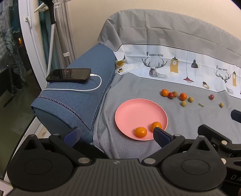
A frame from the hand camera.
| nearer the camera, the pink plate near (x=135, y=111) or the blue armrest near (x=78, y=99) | the blue armrest |
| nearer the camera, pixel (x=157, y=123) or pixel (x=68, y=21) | pixel (x=157, y=123) |
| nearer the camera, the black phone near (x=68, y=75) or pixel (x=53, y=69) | the black phone near (x=68, y=75) |
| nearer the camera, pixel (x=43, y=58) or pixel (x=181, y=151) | pixel (x=181, y=151) |
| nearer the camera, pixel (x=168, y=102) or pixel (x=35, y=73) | pixel (x=168, y=102) |
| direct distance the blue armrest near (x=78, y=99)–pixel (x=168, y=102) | 40 cm |
